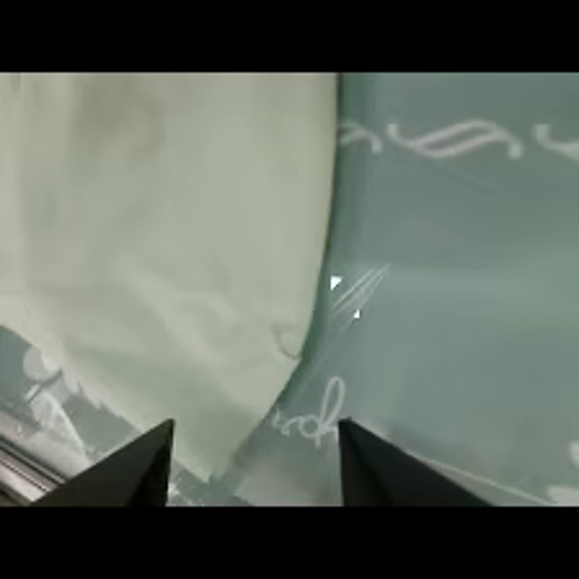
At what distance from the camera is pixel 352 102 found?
0.518ft

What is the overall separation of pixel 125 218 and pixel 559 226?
16.9cm

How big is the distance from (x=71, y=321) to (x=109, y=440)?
0.104 m

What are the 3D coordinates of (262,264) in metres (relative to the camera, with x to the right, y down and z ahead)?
(0.004, -0.021, 0.214)

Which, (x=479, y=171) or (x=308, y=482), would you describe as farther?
(x=308, y=482)

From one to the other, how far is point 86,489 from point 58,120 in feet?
0.540

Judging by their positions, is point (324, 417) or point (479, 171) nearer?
point (479, 171)

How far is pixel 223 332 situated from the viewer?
0.251 metres

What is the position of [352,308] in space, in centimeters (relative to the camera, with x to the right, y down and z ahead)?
(3.4, -0.5, 19.9)

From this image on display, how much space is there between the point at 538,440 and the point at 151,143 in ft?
0.534

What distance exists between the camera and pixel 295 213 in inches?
7.47

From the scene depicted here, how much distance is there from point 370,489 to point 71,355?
9.44 inches

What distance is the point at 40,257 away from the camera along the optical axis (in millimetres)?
315

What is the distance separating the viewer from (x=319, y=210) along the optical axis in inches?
7.27

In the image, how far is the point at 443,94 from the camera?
141 mm

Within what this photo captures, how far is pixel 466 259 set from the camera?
16.1cm

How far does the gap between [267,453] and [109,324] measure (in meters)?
0.105

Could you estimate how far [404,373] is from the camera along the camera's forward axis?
0.199 m

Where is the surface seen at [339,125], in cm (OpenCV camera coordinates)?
(2.5, -5.5, 16.4)

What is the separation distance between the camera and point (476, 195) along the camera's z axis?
0.491ft

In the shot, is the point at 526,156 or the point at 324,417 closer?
the point at 526,156
